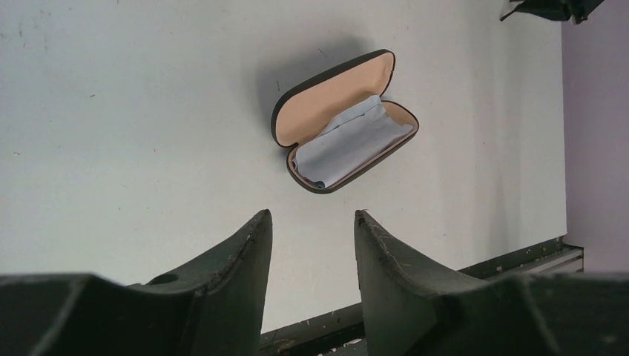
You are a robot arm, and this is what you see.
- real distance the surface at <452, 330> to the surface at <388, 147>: 0.292 m
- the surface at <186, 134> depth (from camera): 0.268 m
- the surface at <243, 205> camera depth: 0.294 m
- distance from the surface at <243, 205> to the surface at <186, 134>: 0.079 m
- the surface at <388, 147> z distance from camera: 0.329 m
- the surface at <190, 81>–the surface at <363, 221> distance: 0.214 m
